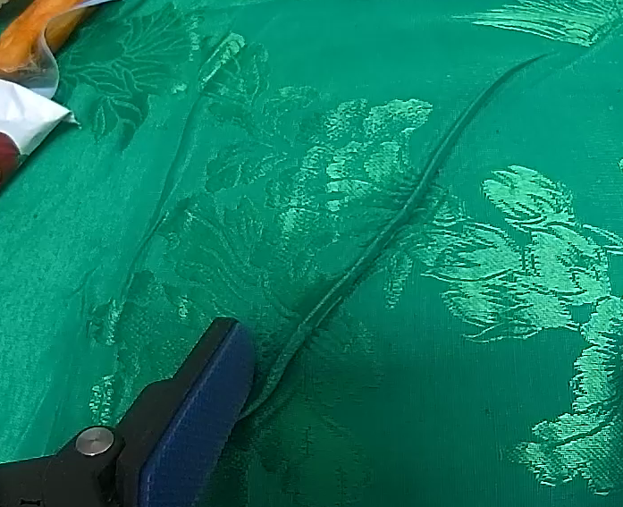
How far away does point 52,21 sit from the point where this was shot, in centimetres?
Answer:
about 20.3 cm
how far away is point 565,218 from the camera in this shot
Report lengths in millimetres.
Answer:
about 129 mm
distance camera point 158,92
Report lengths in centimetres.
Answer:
about 18.4 cm
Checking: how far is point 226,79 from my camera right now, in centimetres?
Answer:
about 18.0 cm
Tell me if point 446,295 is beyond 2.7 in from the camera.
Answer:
yes
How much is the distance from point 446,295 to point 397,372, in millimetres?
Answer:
about 22 mm
